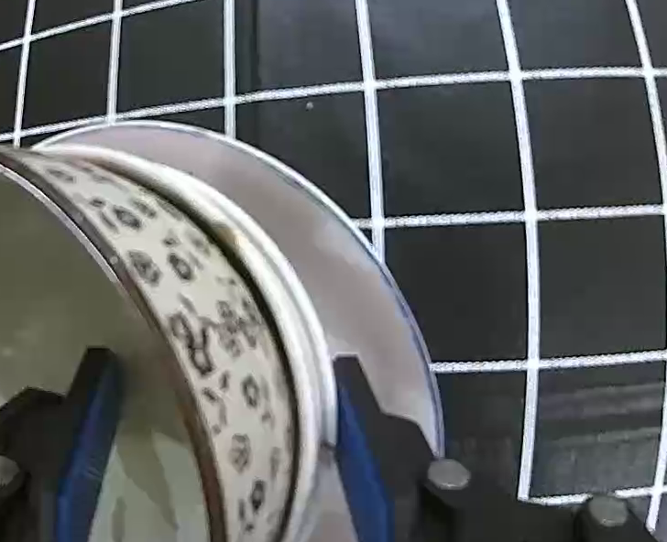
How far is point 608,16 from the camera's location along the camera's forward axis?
16.9 cm

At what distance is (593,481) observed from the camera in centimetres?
16.6

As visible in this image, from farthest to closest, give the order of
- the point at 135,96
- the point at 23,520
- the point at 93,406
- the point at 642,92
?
1. the point at 135,96
2. the point at 642,92
3. the point at 93,406
4. the point at 23,520

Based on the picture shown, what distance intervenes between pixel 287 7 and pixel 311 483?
0.164 metres

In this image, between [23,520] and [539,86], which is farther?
[539,86]

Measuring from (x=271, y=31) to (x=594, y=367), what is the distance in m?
0.162

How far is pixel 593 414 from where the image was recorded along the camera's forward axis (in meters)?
0.168

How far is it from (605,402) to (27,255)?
0.175 m

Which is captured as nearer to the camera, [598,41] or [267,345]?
[267,345]

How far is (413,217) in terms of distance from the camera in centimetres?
18.2

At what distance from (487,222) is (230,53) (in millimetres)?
110

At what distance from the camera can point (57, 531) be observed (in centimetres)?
6.5

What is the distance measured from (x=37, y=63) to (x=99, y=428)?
194 mm

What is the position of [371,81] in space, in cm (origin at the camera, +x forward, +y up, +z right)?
(18.5, 6.4, 1.4)

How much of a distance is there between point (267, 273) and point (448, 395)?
9.7 centimetres

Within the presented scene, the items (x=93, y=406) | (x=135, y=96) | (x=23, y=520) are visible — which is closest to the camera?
(x=23, y=520)

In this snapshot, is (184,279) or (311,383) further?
(311,383)

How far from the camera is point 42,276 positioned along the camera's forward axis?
0.118 meters

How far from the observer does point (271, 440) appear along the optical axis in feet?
0.290

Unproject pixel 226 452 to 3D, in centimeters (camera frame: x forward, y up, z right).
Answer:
(7.4, -2.5, -1.4)

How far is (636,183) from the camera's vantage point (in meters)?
0.168

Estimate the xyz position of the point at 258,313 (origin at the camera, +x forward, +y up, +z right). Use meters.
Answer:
(0.097, -0.007, -0.013)

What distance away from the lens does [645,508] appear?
0.162 meters
